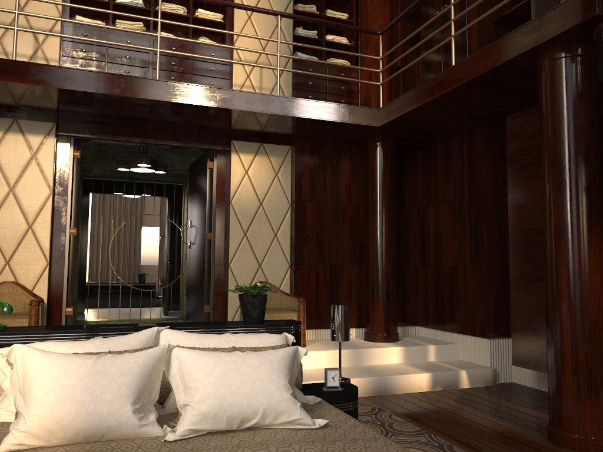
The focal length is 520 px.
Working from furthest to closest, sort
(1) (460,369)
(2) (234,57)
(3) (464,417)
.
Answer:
1. (2) (234,57)
2. (1) (460,369)
3. (3) (464,417)

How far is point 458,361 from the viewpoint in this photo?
4.62m

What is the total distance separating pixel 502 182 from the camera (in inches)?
179

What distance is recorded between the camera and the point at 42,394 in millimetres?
1588

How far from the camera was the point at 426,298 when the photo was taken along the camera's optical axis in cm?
521

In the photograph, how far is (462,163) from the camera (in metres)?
4.76

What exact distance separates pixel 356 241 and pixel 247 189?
3.93ft

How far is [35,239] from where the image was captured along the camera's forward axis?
4.24m

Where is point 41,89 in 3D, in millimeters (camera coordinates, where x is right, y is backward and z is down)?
(-1861, -3739, -976)

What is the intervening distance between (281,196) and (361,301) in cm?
130

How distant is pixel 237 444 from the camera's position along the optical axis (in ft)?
5.40

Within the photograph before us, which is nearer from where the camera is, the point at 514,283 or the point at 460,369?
the point at 514,283

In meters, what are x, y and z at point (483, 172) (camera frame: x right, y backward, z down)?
(1.57, -4.50, -0.46)

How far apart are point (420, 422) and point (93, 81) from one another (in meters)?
3.24

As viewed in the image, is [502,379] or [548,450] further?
[502,379]

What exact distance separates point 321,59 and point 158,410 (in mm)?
4341

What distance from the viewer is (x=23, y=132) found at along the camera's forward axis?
168 inches

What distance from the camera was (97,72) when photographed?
12.5 feet

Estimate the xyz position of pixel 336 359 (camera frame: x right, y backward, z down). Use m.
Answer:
(0.29, -4.31, 1.10)

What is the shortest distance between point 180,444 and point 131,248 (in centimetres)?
501

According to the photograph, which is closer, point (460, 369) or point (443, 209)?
point (460, 369)

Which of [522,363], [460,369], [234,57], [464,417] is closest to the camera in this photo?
[464,417]

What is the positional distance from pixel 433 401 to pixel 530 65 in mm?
2368
